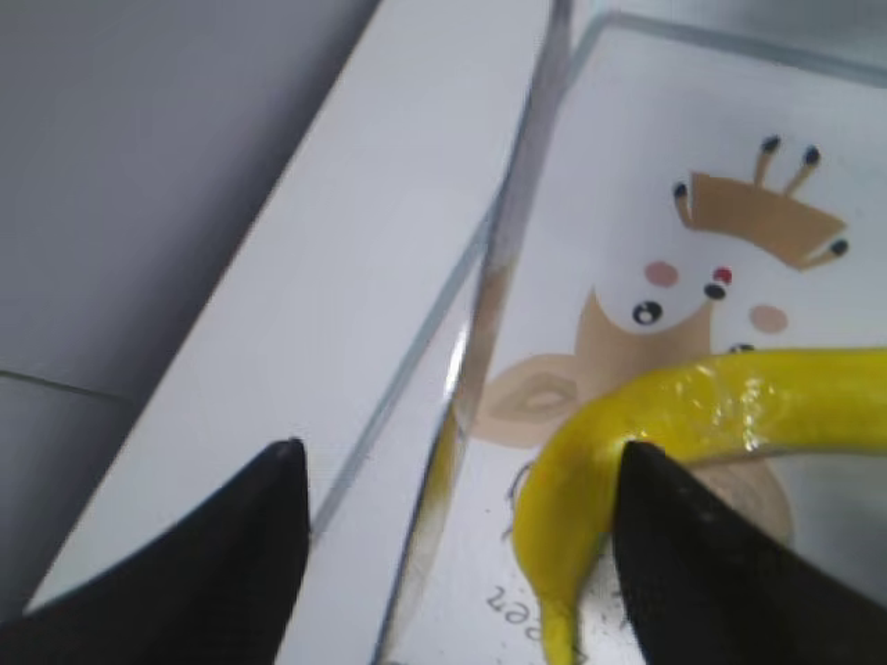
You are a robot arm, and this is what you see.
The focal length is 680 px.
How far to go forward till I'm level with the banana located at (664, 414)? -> 10.7 centimetres or so.
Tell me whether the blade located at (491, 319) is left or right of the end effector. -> From what I can see, right.
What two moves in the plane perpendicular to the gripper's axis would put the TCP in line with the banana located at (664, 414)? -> Move the gripper 7.2 centimetres to the right and 4.2 centimetres down.
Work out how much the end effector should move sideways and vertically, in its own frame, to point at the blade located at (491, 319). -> The alignment correction needed for the blade located at (491, 319) in the gripper frame is 1.6 centimetres to the right and 3.4 centimetres down.
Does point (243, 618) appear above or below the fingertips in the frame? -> Point (243, 618) appears below the fingertips in the frame.
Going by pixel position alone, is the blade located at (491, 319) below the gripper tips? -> No.
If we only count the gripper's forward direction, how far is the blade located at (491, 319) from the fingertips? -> Something like 17.5 centimetres.
